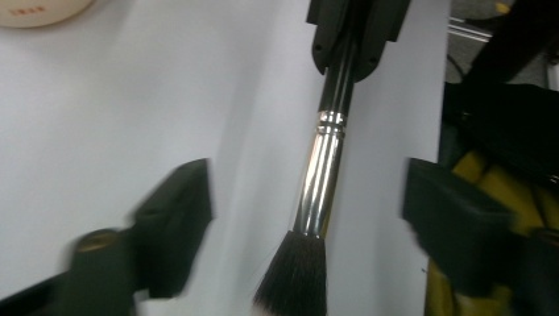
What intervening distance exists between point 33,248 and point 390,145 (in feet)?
0.711

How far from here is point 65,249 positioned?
15.3 centimetres

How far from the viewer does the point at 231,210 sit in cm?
16.8

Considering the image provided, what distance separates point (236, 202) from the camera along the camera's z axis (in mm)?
170

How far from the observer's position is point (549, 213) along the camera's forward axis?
0.702ft

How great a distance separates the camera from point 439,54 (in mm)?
219

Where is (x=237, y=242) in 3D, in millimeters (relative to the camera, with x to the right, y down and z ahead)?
(-24, 48, 163)

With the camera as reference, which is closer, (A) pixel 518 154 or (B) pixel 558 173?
(B) pixel 558 173

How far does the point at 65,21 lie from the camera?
7.78 inches

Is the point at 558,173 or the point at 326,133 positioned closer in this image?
the point at 326,133

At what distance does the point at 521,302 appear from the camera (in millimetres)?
59

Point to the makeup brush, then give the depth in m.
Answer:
[323,177], 0.088 m

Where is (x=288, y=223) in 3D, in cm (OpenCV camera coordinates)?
(0.5, 3.8, 16.9)

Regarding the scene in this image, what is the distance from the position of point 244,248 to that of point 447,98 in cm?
27.8

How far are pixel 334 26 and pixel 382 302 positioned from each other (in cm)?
14.5

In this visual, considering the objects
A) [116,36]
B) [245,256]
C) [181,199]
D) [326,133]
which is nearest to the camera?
[181,199]

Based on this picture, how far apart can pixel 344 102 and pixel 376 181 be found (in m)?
0.088

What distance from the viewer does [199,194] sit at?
0.282ft
